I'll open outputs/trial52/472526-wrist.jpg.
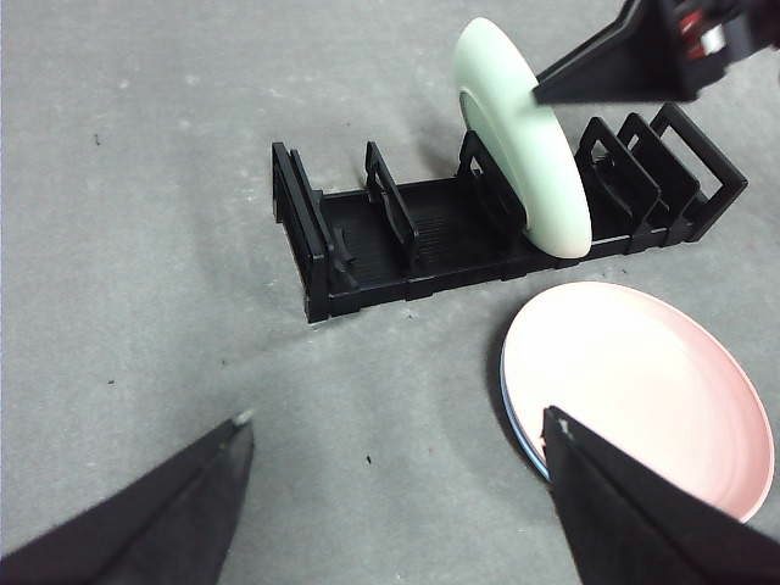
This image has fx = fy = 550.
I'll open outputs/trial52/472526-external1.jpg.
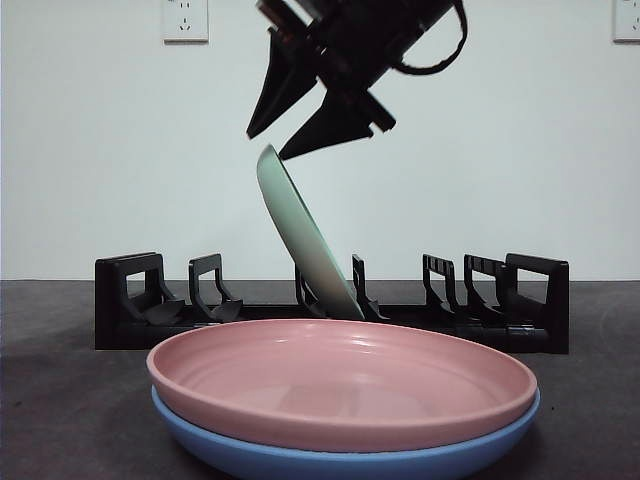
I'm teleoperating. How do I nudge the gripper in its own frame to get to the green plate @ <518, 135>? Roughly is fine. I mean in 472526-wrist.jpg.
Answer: 7 cm to the right, then 4 cm up, then 26 cm forward
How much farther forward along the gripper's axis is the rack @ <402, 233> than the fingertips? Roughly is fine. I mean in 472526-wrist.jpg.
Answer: 31 cm
